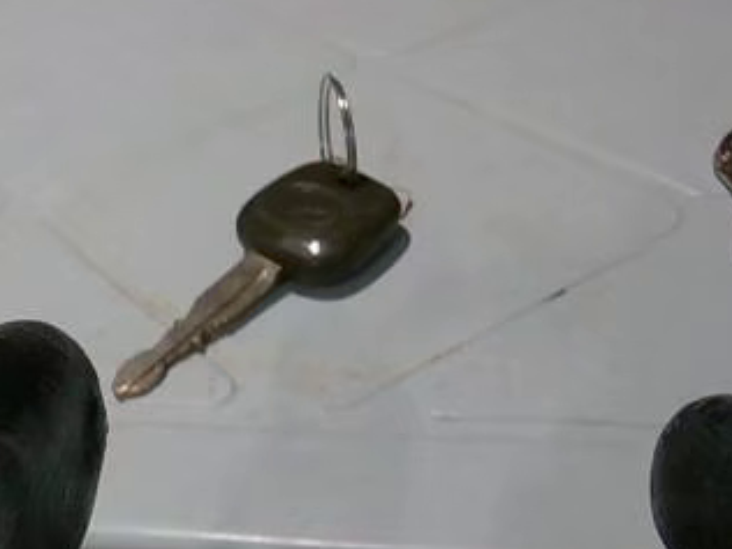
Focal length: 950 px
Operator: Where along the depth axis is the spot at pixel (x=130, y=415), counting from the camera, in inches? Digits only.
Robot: 7.3
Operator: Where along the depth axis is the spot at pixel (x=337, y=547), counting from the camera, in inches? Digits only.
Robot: 6.3
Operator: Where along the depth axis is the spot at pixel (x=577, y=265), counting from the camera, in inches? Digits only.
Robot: 8.4
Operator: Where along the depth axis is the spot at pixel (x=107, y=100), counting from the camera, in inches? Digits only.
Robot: 11.2
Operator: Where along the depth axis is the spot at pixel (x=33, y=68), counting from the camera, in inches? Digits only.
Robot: 11.9
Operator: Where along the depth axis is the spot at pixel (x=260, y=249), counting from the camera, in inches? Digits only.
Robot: 8.3
